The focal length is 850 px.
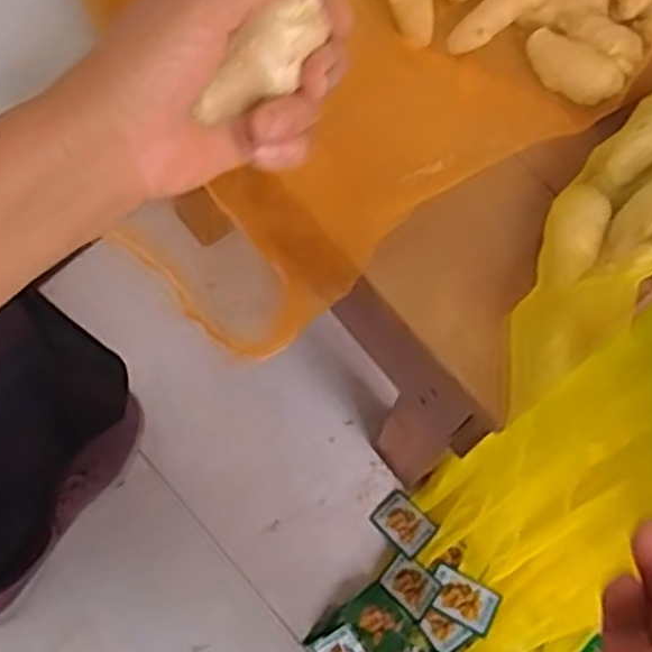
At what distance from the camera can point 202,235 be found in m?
0.900

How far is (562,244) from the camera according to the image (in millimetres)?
436

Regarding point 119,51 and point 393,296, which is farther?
point 393,296

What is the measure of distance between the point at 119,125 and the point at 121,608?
59.9 cm

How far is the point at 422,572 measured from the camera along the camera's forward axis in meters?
0.774

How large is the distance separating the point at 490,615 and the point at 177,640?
27.9cm

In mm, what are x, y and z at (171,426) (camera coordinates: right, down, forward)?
(-154, 100, 842)

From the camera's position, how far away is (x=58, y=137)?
306mm

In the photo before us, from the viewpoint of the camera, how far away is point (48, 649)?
77.7 cm

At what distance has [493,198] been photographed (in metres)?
0.468

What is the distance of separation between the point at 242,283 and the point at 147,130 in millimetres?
587

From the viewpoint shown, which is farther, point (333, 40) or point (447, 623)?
point (447, 623)

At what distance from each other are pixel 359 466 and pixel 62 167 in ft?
1.902

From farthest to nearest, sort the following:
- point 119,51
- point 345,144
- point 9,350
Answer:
point 345,144, point 9,350, point 119,51

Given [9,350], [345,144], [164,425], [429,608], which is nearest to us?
[9,350]

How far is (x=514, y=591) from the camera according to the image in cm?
76.8

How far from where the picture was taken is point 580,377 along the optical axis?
82.7cm

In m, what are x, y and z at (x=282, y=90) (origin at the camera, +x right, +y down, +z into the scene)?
(-0.017, -0.093, 0.330)

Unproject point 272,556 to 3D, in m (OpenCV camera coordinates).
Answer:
(-0.051, 0.214, 0.807)

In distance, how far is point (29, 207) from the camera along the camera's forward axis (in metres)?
0.309

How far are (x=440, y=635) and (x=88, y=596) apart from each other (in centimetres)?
32.1

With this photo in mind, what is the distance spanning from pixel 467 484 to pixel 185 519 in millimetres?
268

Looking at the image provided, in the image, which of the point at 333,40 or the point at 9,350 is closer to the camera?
the point at 333,40
